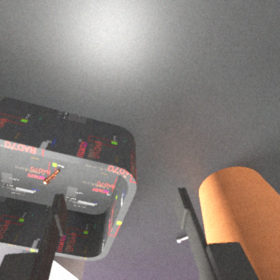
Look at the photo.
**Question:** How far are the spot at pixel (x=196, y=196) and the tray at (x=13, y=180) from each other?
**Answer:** approximately 17.2 cm

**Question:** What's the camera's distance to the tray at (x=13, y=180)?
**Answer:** approximately 19.1 cm

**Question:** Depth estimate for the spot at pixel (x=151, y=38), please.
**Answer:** approximately 13.3 cm

